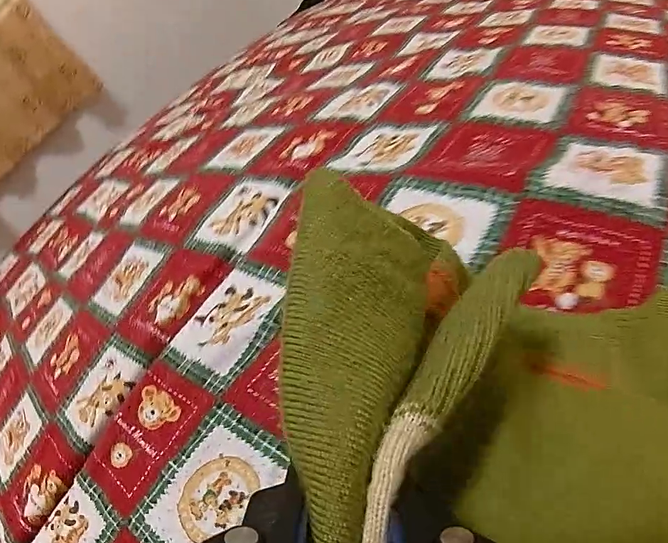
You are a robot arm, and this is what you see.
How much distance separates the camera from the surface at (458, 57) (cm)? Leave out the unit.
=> 46.1
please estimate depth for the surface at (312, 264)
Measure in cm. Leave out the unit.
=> 11.4
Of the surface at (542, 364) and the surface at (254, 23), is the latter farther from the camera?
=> Yep
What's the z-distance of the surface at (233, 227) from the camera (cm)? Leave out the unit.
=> 37.1
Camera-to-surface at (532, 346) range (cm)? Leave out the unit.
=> 16.6
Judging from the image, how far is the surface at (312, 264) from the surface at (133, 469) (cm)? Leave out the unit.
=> 20.2
